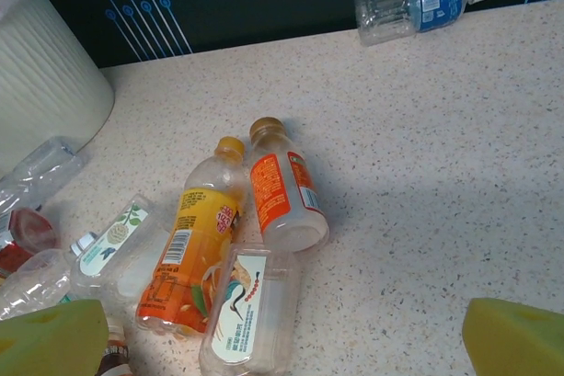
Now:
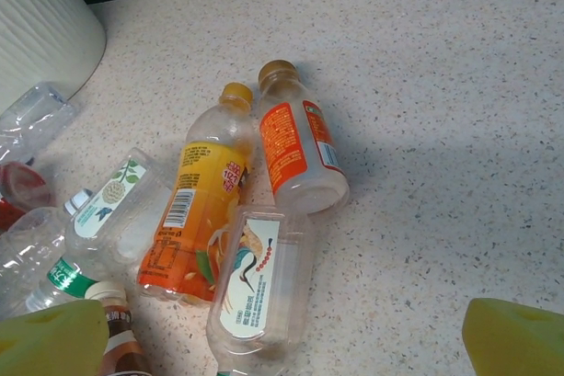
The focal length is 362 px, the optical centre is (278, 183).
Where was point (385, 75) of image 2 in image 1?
[361, 129]
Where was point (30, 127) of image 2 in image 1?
[41, 177]
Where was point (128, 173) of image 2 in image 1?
[131, 216]
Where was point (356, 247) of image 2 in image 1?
[337, 282]
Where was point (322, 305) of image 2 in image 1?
[306, 336]
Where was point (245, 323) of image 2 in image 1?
[234, 348]
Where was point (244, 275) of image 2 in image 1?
[234, 305]
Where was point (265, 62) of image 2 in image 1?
[256, 118]
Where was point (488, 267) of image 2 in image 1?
[454, 296]
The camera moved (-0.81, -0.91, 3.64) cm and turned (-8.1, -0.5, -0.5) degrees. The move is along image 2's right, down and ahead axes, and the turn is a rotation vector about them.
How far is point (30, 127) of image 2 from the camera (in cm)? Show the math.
Same point in image 1: (41, 177)
Lens distortion: small
Corrected for the turn = (41, 177) rotated by (8.1, 0.5, 0.5) degrees = (43, 123)
Disparity in x = 43 − 30 = 13 px
Pixels from centre = 43 − 278 = -235 px
Depth = (focal length × move right − pixels from centre × move ahead) ÷ disparity = (362 × (-0.81) − (-235) × 3.64) ÷ 13 = (-293.22 − (-855.4)) ÷ 13 = 562.18 ÷ 13 = 43.2 cm
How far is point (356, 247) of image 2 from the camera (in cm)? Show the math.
Same point in image 1: (337, 282)
Lens distortion: small
Corrected for the turn = (337, 282) rotated by (8.1, 0.5, 0.5) degrees = (338, 229)
Disparity in x = 338 − 356 = -18 px
Pixels from centre = 338 − 278 = 60 px
Depth = (focal length × move right − pixels from centre × move ahead) ÷ disparity = (362 × (-0.81) − 60 × 3.64) ÷ (-18) = (-293.22 − 218.4) ÷ (-18) = -511.62 ÷ (-18) = 28.4 cm
